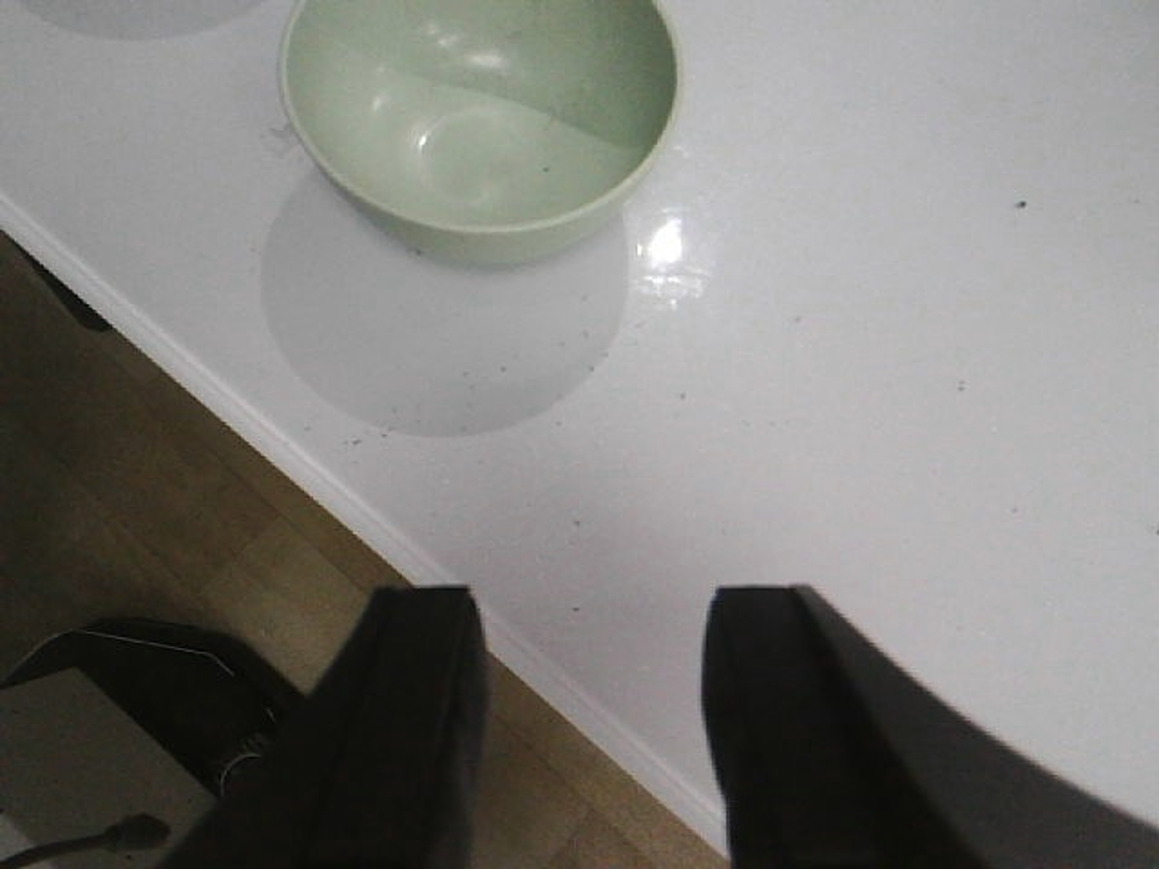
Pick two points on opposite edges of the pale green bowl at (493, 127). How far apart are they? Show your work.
Real size ~ 12.1 cm
Opposite edges: (297, 131), (665, 131)
Size in the image = 665 - 297 = 368 px
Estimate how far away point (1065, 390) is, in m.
0.340
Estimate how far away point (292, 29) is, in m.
0.297
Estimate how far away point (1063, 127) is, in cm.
38.8
